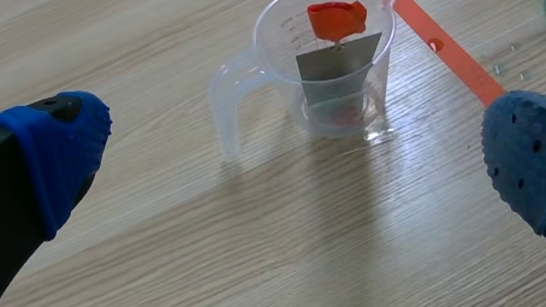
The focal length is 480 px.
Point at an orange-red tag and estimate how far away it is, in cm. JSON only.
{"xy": [336, 21], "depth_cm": 19.5}
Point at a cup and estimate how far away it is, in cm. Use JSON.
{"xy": [333, 105], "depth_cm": 30.8}
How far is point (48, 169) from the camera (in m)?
0.092
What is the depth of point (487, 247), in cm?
28.6
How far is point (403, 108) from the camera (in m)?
0.357
